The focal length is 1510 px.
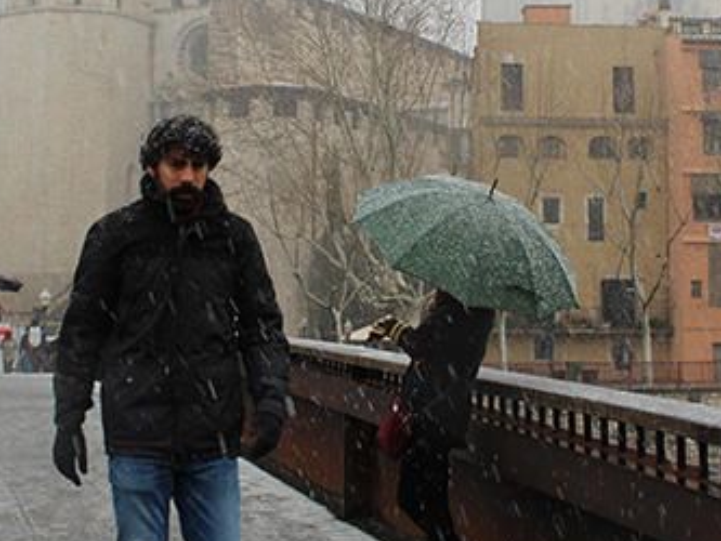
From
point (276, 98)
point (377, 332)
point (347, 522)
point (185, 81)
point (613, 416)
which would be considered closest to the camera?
point (613, 416)

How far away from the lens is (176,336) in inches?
188

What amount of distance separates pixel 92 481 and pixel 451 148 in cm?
3691

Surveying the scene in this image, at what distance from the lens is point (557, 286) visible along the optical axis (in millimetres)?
6501

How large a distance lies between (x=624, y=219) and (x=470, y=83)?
7.34 metres

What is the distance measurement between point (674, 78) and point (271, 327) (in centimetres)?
5035

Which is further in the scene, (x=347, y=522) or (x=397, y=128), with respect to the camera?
(x=397, y=128)

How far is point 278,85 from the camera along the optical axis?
53.3 metres

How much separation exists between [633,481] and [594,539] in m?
0.67

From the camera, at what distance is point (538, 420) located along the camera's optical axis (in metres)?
6.65

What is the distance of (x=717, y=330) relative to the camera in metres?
53.7

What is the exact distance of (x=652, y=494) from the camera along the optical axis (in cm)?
534

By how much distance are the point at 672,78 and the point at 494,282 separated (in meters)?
48.9

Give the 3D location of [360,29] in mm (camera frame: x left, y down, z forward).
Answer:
(-3, -6927, 42993)

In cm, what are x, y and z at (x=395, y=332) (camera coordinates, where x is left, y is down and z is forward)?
(-17, 29, 727)

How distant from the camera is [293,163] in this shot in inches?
1798

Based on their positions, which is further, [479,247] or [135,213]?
[479,247]

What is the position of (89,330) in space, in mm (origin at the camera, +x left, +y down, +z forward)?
(873, 192, 4860)

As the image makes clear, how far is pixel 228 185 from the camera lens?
69921 mm

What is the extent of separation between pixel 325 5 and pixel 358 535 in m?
34.9

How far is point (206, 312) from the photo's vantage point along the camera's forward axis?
4832mm

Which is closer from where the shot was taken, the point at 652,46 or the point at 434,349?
the point at 434,349

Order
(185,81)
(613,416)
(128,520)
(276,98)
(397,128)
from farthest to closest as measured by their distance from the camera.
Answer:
(185,81) → (276,98) → (397,128) → (613,416) → (128,520)
